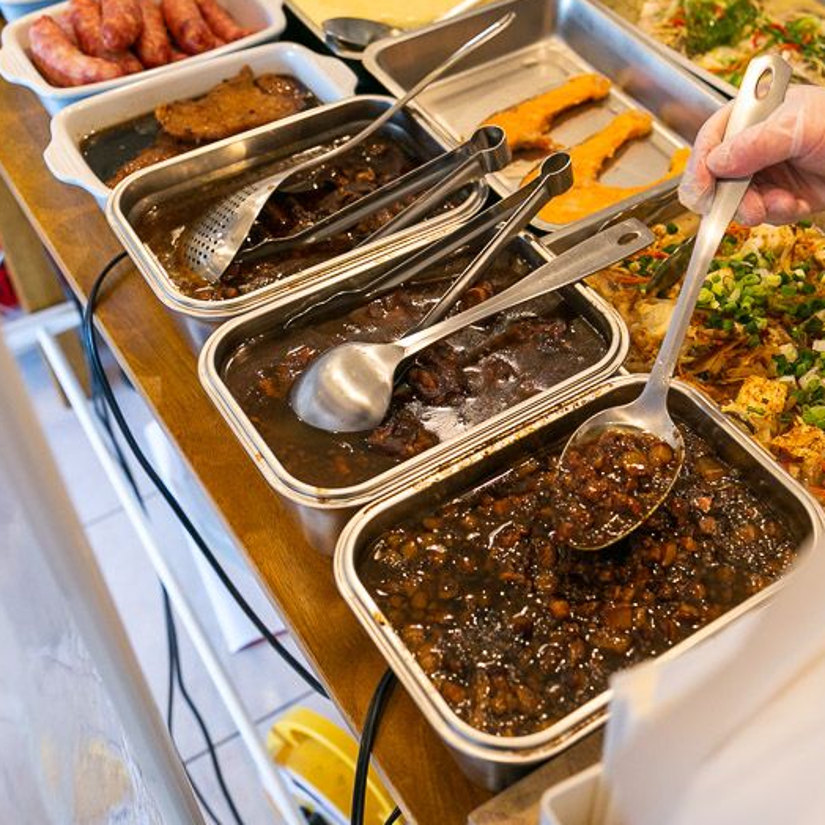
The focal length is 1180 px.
### What's the distance from my viewpoint to the buffet food tray @ column 490, row 462?
a: 33.2 cm b: 18.0 cm c: 112.6 cm d: 61.1 cm
d: 61.1 cm

### Which object lies further away from the lens, the large serving spoon @ column 665, row 366 or the tofu dish?
a: the tofu dish b: the large serving spoon
a: the tofu dish

### Estimate, in the real 3D scene, the distance from the tofu dish @ column 816, row 353 to pixel column 795, row 677.
a: 40.5 cm b: 253.5 cm c: 74.7 cm d: 137.6 cm
a: 40.5 cm

### the depth at pixel column 463, row 188?
a: 76.0 cm b: 143.2 cm
a: 76.0 cm

### depth check: pixel column 795, row 677 vs pixel column 309, row 388, which is farther
a: pixel column 309, row 388 b: pixel column 795, row 677
a: pixel column 309, row 388

### How far back from the lens is pixel column 140, row 202?
a: 164.8 cm b: 75.6 cm
b: 75.6 cm

### Estimate the true distance between the large serving spoon @ column 665, row 366 and the buffet food tray @ column 490, row 462.
a: 35.0 cm b: 18.9 cm c: 10.2 cm d: 64.9 cm
c: 10.2 cm

